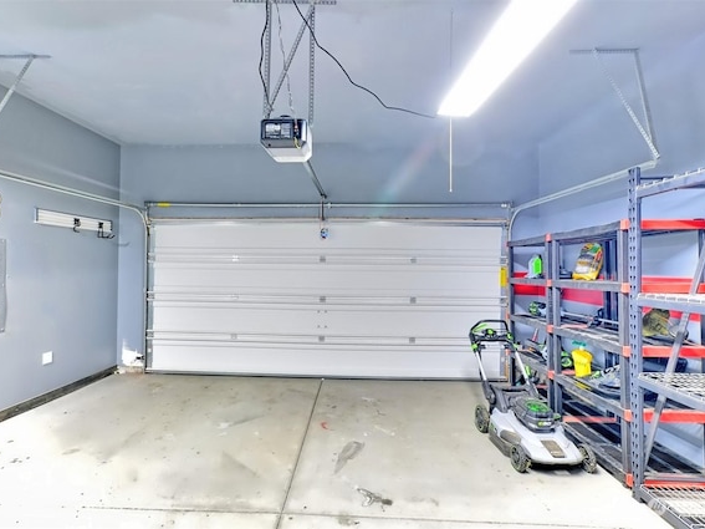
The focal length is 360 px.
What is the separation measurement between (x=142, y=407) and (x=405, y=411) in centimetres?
261

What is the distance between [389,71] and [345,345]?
3.13m

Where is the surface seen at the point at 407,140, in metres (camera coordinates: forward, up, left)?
(4.33, 1.50, -0.65)

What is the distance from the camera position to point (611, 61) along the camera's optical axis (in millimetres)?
2742

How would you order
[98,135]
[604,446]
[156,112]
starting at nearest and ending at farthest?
[604,446]
[156,112]
[98,135]

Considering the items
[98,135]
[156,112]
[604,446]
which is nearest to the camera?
[604,446]

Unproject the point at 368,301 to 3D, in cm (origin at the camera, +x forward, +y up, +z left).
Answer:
(458, -48, -20)

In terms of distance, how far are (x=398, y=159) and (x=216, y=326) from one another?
3.20 m

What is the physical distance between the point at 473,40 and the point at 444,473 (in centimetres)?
294

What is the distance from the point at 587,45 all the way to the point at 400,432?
324 cm

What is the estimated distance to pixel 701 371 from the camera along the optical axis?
7.61ft

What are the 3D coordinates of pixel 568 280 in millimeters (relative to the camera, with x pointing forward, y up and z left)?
(2910, -129, -1724)

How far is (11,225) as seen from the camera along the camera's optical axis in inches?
126

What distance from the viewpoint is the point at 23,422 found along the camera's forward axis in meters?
3.08

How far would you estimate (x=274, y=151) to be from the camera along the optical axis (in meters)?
2.14

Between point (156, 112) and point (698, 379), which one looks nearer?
point (698, 379)

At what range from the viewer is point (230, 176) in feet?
15.3

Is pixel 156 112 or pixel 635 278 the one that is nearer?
pixel 635 278

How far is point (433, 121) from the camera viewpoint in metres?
3.79

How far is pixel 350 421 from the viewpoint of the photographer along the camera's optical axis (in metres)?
3.27

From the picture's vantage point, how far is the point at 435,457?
2673 mm

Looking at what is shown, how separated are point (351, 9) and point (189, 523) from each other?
3048 mm

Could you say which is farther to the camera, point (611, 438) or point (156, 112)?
point (156, 112)
